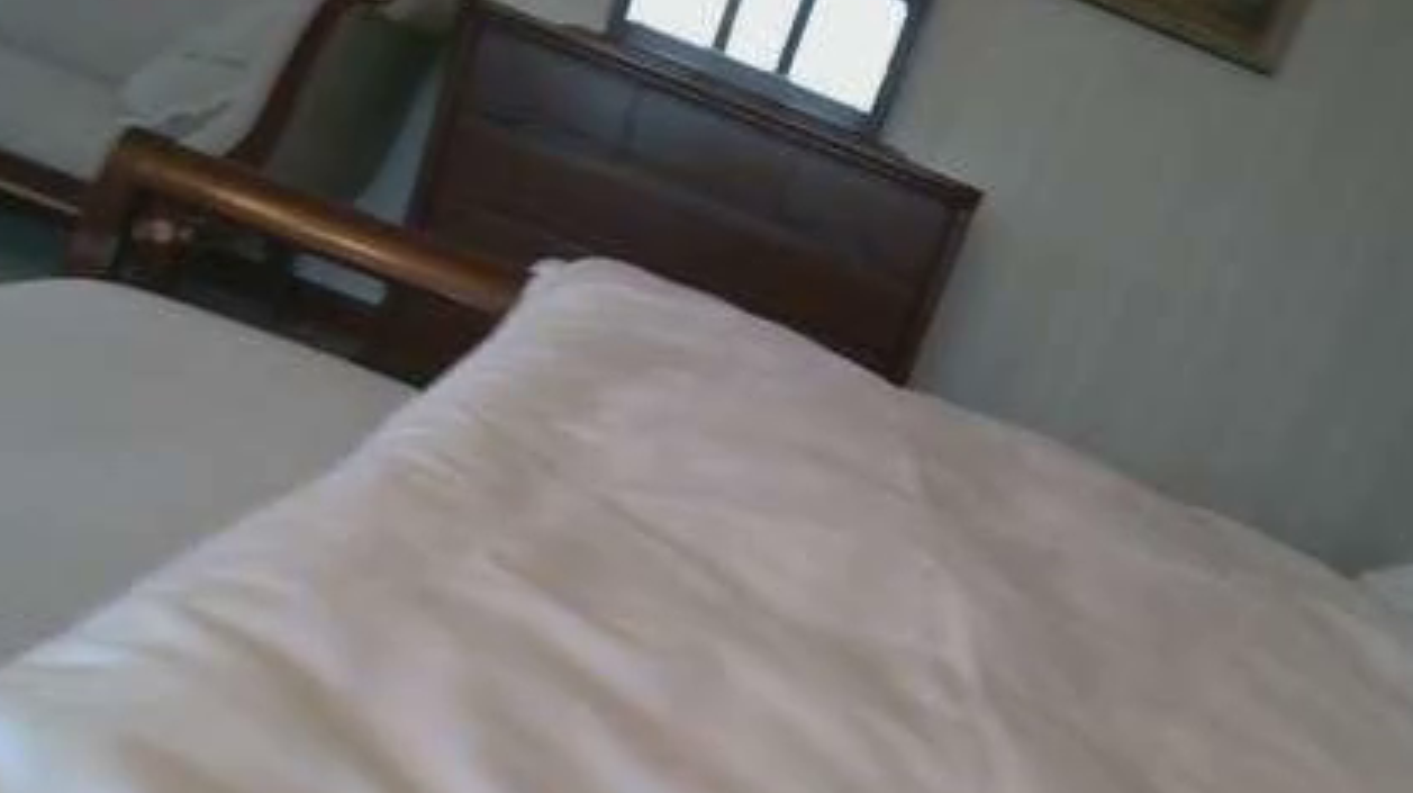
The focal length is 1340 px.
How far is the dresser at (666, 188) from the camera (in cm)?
281.8
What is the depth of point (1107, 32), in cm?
317.8
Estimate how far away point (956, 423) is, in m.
1.246
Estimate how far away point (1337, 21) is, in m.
3.175
